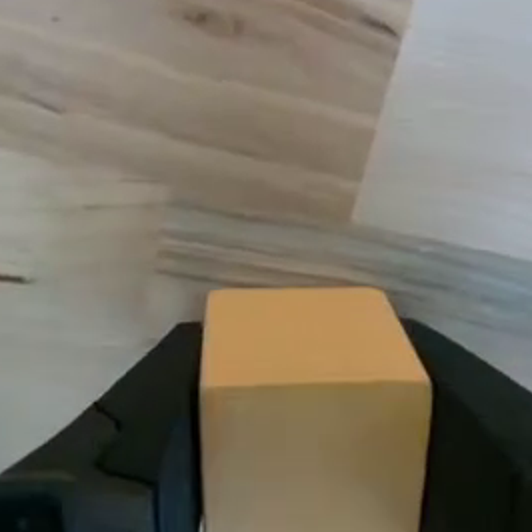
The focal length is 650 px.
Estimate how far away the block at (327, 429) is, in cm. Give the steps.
Actual size ≈ 2.9 cm
Edge pixels: (201, 429), (429, 429)
Size in pixels = 429 - 201 = 228 px
Distance from the camera = focal length · actual size / size in pixels = 650 · 2.9 / 228 = 8.3 cm
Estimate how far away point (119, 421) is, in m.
0.071
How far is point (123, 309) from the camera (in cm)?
11.1
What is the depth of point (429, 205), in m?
0.104
